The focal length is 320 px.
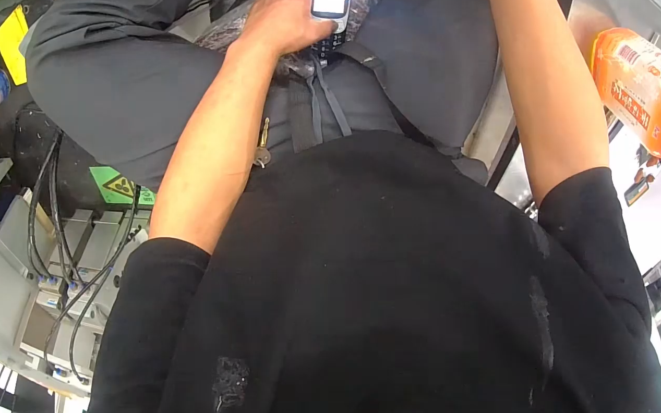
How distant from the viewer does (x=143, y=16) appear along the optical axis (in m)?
0.250

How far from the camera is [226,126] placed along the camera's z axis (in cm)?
27.9

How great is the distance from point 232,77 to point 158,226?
15.8 cm

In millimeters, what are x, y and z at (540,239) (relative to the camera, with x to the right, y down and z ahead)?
(150, 27, 193)

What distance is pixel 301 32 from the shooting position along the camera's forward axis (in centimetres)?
31.0

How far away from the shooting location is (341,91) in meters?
0.339

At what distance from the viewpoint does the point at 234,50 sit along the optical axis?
0.295m

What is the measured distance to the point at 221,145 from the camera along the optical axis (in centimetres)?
27.4

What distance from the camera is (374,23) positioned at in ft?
1.082

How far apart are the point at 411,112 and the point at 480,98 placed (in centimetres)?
12.0

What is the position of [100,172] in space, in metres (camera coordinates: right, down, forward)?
(-0.436, -0.056, 0.492)

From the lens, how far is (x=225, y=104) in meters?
0.280

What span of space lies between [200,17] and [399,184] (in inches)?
27.43

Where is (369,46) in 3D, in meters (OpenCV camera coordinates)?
(0.045, -0.177, 0.324)

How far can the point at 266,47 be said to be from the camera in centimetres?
29.3
